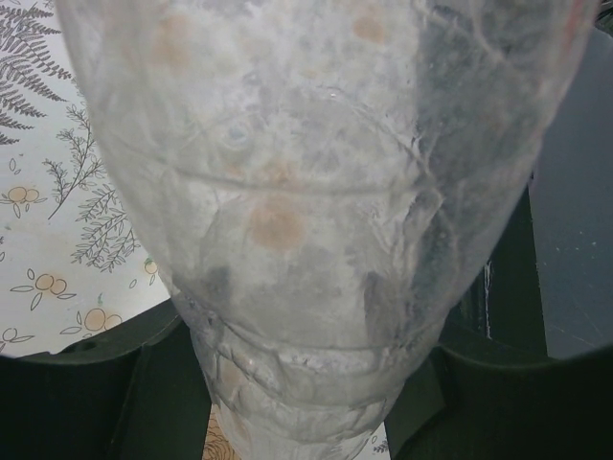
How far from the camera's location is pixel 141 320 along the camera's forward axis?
93 millimetres

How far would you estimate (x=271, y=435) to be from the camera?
0.330ft

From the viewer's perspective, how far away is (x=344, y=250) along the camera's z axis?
0.071 meters

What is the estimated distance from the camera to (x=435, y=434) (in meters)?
0.076

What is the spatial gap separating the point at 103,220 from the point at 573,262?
0.396 metres

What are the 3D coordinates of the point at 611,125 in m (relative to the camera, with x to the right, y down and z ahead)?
(0.388, -0.135, 0.461)

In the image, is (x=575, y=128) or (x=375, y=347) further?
(x=575, y=128)

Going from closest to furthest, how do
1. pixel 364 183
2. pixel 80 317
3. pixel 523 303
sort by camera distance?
pixel 364 183 → pixel 80 317 → pixel 523 303

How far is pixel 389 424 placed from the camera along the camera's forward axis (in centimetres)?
10.6

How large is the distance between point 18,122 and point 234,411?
0.255 meters

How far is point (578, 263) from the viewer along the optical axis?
347 mm

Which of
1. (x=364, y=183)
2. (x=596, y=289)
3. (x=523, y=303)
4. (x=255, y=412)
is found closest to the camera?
(x=364, y=183)

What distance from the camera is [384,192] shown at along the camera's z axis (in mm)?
68

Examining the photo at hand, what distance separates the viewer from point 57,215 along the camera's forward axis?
23.2 cm

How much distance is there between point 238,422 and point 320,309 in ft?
0.178

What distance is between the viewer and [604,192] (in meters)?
0.404

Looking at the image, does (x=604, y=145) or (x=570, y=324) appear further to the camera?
(x=604, y=145)

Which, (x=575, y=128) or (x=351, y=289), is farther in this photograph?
(x=575, y=128)

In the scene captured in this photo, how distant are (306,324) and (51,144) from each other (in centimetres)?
25.2

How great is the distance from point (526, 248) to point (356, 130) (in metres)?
0.332

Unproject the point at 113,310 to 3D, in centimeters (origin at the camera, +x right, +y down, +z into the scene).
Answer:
(-10.9, 4.6, 22.0)

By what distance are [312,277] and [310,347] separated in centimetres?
1.8

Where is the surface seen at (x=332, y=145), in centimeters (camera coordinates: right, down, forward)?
(0.6, -1.5, 6.6)
